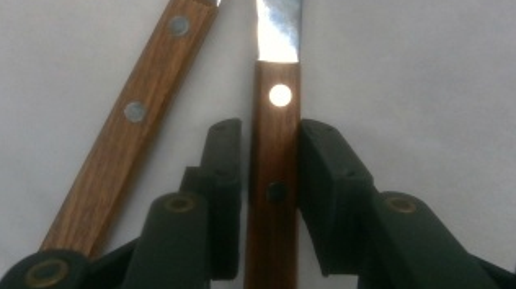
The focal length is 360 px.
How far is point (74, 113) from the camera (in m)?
0.11
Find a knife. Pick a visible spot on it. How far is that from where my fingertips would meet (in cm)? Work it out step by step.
Where the fingertips would meet: pixel (266, 143), depth ≈ 11.2 cm
Knife: pixel (79, 232), depth ≈ 10.0 cm
Forward = object depth - fingertip depth = 10.0 - 11.2 = -1.2 cm
Right of the fingertips ≈ -5.4 cm
Down from the fingertips ≈ 2.5 cm
Distance = √(forward² + right² + down²) = √((-1.2)² + (-5.4)² + 2.5²) = 6.1 cm
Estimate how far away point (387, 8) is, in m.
0.11
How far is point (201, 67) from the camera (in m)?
0.11
